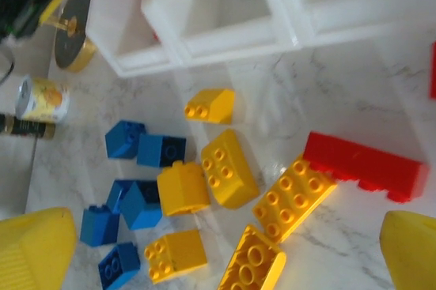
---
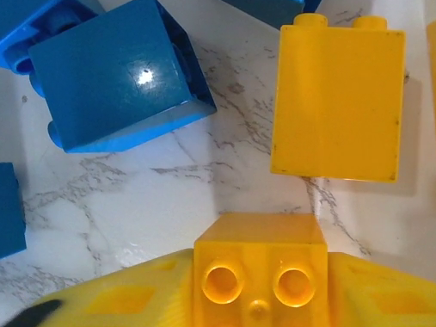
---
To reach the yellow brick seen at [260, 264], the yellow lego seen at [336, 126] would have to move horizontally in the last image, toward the left.
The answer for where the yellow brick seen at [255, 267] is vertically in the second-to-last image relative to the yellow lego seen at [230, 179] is down.
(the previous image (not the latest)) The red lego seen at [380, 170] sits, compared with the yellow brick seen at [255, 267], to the right in the photo.
